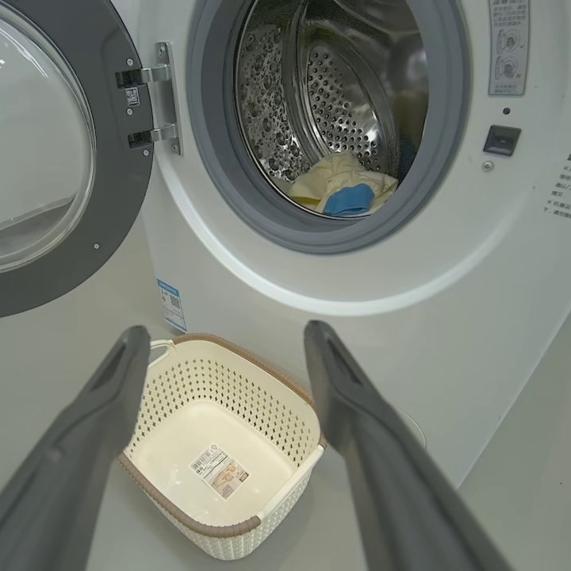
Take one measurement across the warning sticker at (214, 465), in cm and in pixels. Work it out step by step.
True span ≈ 7.4 cm
Endpoints: (201, 453), (238, 488)
Span in the image = √((238 − 201)² + (488 − 453)²) = 51 px
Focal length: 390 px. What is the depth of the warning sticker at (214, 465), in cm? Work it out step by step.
Depth = focal length × true span ÷ span in the image = 390 × 7.4 ÷ 51 = 56.6 cm
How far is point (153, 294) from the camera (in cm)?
95.8
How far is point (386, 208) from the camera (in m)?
0.390
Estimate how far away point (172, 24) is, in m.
0.455
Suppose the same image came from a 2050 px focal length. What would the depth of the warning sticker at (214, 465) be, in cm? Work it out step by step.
Depth = focal length × true span ÷ span in the image = 2050 × 7.4 ÷ 51 = 297.5 cm
